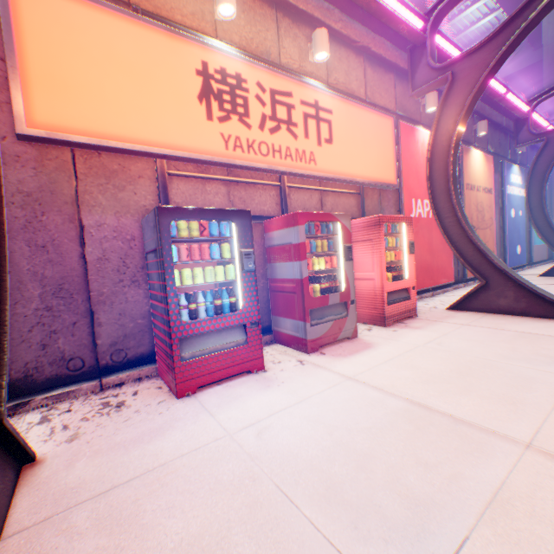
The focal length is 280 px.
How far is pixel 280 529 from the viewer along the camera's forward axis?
4.72 feet

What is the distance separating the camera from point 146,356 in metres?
3.75

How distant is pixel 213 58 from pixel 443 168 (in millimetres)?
4901

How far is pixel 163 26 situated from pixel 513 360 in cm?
598

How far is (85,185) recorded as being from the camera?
3361mm

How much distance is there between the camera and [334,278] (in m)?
4.48

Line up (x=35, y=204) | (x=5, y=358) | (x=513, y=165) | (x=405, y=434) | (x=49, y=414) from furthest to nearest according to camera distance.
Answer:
(x=513, y=165) > (x=35, y=204) > (x=49, y=414) > (x=405, y=434) > (x=5, y=358)

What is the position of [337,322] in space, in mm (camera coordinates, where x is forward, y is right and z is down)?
(4332, 941, 711)

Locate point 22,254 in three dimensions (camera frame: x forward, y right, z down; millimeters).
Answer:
(3027, -2777, -241)

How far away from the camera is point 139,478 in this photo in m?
1.87

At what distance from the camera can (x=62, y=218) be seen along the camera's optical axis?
3229 millimetres

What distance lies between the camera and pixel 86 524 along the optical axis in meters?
1.56

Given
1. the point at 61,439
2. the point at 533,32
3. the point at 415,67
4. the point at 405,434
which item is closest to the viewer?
the point at 405,434

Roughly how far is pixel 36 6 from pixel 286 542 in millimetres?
5059

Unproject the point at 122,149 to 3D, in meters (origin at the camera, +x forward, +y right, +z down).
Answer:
(3.32, -1.85, -1.53)

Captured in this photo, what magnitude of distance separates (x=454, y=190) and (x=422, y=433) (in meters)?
5.42

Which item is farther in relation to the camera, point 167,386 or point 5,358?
point 167,386

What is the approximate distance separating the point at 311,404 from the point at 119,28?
476 cm

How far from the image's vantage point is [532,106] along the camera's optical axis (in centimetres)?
973

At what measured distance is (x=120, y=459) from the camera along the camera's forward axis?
208 centimetres

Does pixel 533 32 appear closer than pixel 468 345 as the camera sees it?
No

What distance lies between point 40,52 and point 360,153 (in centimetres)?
516
